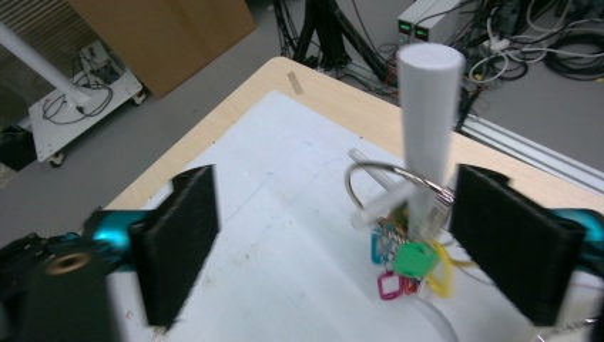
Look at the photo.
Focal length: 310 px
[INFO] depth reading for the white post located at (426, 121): 0.11 metres
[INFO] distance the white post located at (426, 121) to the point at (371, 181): 0.27 metres
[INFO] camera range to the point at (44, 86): 2.07 metres
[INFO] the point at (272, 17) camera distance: 1.91 metres
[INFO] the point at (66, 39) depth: 1.97 metres
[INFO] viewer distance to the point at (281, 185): 0.41 metres
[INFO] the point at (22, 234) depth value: 1.52 metres
